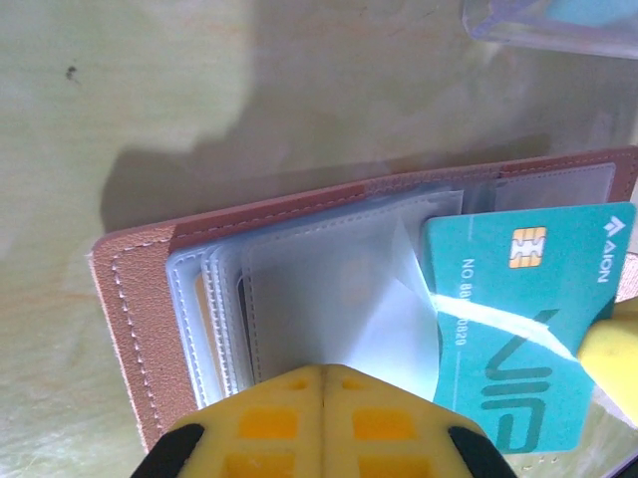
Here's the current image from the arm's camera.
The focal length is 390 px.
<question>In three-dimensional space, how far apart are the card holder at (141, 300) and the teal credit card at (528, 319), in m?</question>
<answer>0.098 m</answer>
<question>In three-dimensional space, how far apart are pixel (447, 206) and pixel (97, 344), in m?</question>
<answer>0.085 m</answer>
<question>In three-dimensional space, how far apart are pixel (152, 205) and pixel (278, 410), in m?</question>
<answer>0.045 m</answer>
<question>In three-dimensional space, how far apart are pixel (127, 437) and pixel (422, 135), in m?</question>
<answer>0.100 m</answer>
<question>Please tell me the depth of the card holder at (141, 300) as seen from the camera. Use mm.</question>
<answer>74 mm</answer>
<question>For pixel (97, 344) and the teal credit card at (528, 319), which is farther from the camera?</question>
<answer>the teal credit card at (528, 319)</answer>
